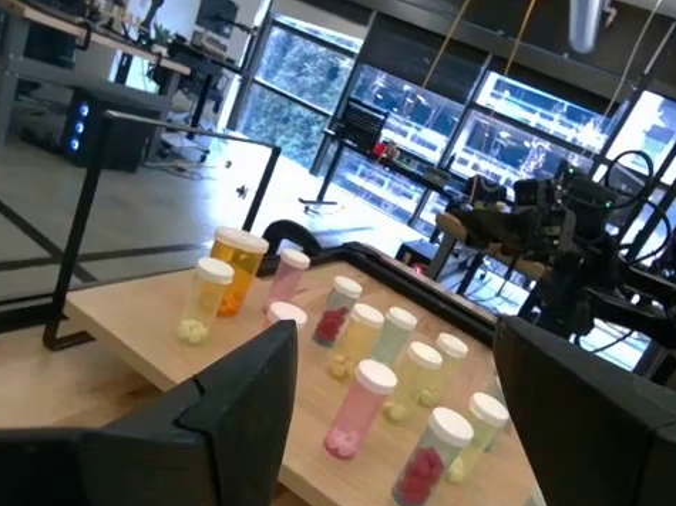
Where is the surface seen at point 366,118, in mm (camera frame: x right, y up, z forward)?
(248, 1157, 3973)

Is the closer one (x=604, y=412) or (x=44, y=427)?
(x=604, y=412)

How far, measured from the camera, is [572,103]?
12.120 ft

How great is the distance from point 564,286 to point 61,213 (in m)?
2.465

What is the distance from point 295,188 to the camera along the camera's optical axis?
4140mm

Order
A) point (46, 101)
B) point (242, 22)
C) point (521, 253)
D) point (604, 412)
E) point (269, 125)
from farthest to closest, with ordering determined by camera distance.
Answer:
point (269, 125) → point (242, 22) → point (46, 101) → point (521, 253) → point (604, 412)

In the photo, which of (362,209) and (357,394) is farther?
(362,209)

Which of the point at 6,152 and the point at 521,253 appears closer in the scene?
the point at 521,253

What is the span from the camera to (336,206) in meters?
3.962

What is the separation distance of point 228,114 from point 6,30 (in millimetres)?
1992

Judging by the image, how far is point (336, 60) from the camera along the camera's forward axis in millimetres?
4171

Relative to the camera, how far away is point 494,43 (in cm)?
378.4

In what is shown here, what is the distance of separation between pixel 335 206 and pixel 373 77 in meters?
1.224

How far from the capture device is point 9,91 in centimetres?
281.8

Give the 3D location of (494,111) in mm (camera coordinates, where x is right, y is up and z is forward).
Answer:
(1316, 1189, 3828)

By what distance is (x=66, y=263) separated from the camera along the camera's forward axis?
0.326 metres

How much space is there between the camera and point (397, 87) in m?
4.044

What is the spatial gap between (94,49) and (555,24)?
3.509 m

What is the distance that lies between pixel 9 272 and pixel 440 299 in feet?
5.655

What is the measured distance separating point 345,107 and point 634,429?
13.726 feet

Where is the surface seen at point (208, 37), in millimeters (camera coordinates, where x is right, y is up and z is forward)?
(-1043, 1742, 3757)

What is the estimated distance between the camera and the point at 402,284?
80.7 centimetres

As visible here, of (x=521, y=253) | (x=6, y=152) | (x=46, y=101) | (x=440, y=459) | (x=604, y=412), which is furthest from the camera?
(x=46, y=101)
